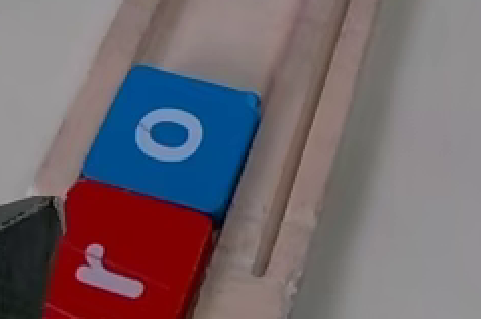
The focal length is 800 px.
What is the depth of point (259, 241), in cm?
16.4
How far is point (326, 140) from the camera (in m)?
0.176
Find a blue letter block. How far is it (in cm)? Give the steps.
Location: (172, 142)
Edge pixels: (108, 114), (243, 161)
Apparent size = √((243 - 108)² + (161 - 114)²) = 143 px
Physical size ≈ 3.1 cm
Distance = focal length × physical size / apparent size = 800 × 3.1 / 143 = 17.3 cm
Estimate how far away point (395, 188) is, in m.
0.174
